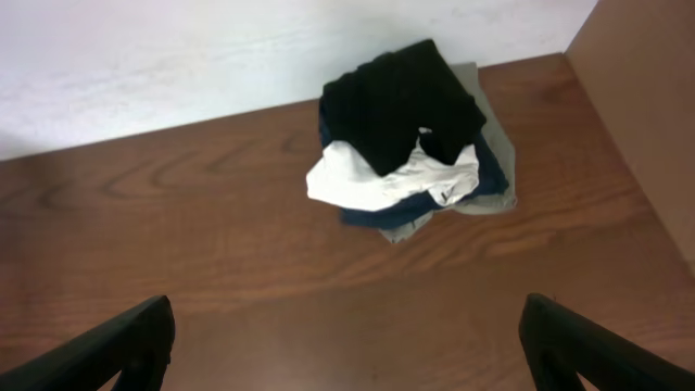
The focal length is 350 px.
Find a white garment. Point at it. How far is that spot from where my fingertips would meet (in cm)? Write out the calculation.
Where the fingertips would meet: at (343, 323), depth ≈ 9.5 cm
White garment: at (345, 185), depth ≈ 51.8 cm
Ahead = object depth - fingertip depth = 51.8 - 9.5 = 42.3 cm
Right of the fingertips ≈ 0.3 cm
Down from the fingertips ≈ -4.8 cm
Straight-line distance = sqrt(ahead^2 + right^2 + down^2) = sqrt(42.3^2 + 0.3^2 + (-4.8)^2) = 42.6 cm
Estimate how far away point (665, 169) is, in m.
0.508
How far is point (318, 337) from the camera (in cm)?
50.7
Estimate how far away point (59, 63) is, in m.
0.500
